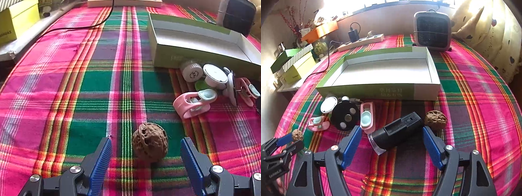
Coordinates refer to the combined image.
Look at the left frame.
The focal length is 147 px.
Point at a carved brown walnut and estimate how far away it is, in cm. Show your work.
Position in the image: (150, 141)
Edge pixels: (131, 142), (168, 142)
Size in the image = 168 - 131 = 37 px
Real size ≈ 2.8 cm
Depth = focal length * real size / size in the image = 147 * 2.8 / 37 = 11.1 cm
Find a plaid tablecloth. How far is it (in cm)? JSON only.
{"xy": [50, 95], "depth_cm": 14.9}
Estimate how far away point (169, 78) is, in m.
0.188
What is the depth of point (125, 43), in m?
0.232
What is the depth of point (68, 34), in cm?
24.8
